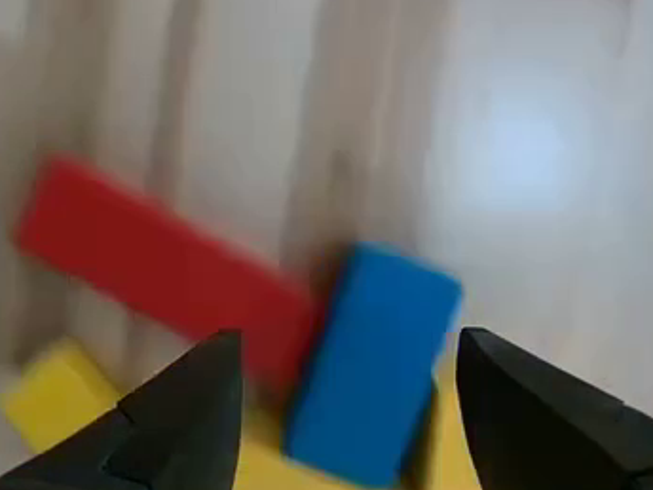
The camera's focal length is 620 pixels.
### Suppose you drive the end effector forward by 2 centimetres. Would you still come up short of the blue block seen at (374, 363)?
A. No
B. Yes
B

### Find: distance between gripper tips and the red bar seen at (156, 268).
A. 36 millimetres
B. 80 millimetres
B

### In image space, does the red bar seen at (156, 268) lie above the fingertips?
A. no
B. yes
B

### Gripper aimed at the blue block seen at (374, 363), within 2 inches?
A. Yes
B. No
A

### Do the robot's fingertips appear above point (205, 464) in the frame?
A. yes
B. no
A

